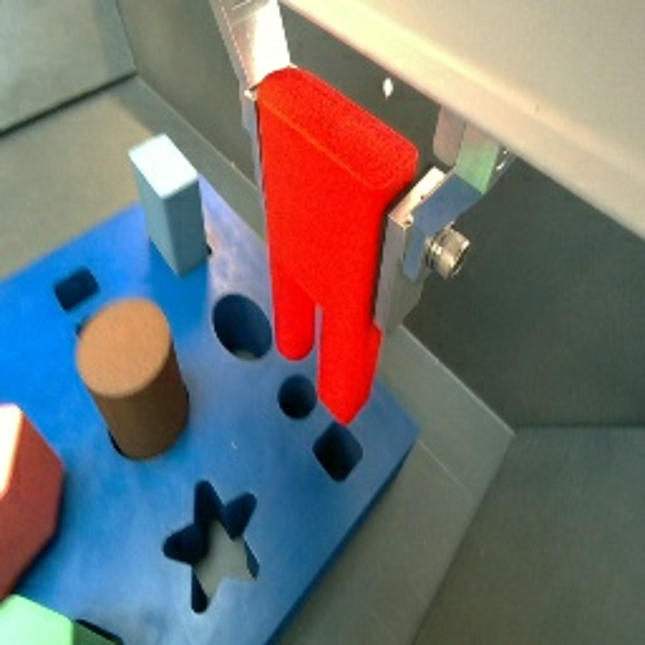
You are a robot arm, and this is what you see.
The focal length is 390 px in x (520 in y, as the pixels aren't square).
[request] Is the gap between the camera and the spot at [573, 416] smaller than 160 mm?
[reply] No.
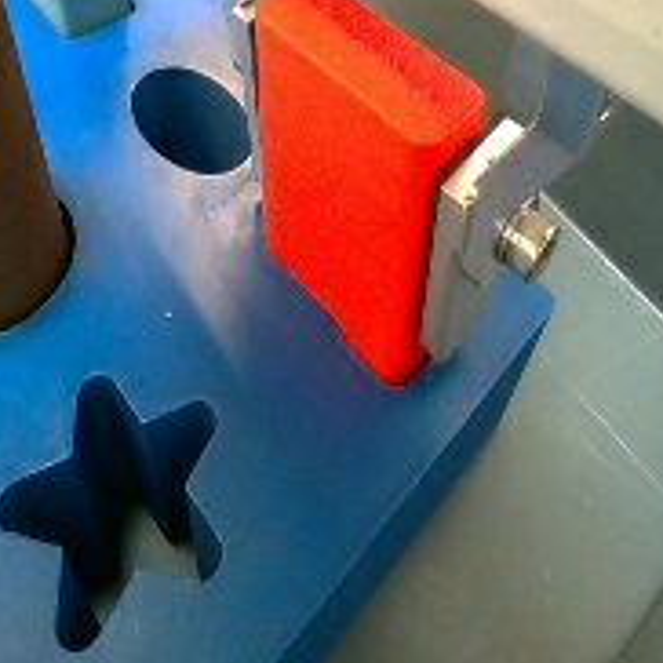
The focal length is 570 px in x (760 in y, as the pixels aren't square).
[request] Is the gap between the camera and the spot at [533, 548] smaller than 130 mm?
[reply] No.
